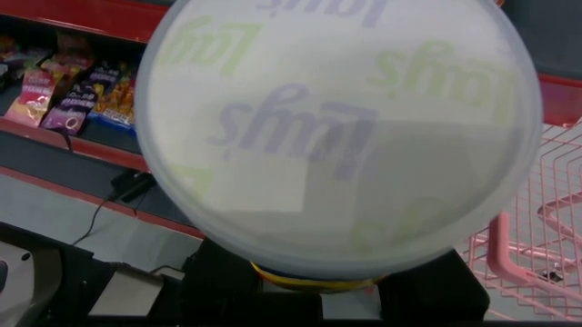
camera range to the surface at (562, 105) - 25.6 centimeters
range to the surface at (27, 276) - 28.2 centimeters
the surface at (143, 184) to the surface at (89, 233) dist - 31.1 centimeters
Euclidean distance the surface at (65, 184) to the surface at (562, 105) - 146.3 centimeters
